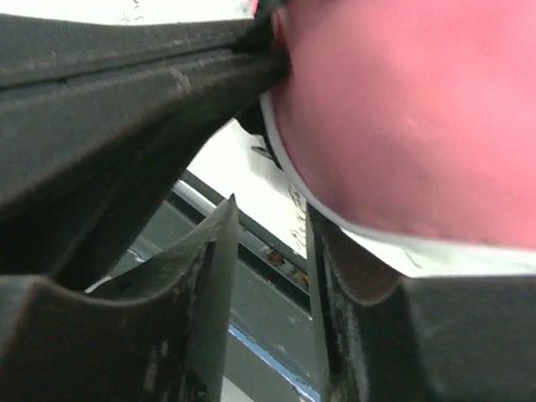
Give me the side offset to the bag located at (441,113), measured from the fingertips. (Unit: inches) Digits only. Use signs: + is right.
1.5

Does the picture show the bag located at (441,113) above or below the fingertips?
above

